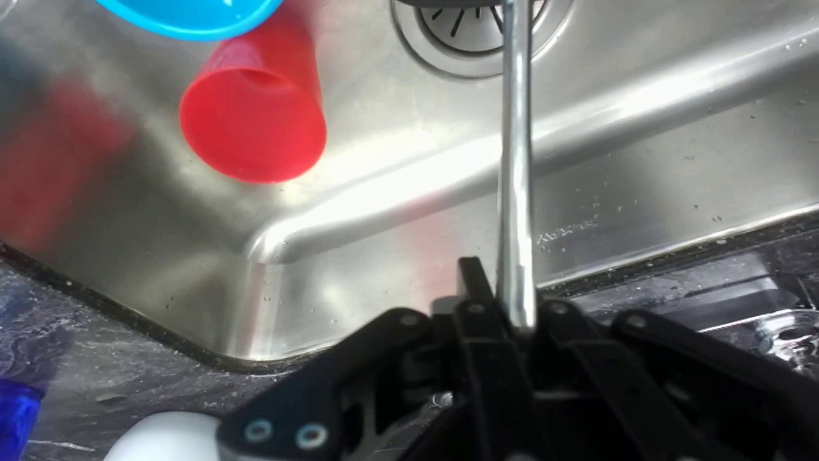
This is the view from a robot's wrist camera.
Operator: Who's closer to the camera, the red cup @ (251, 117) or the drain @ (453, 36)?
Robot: The red cup is the nearer one.
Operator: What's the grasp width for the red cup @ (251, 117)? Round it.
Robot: Just about 8cm.
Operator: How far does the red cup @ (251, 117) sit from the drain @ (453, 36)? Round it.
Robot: Roughly 14cm.
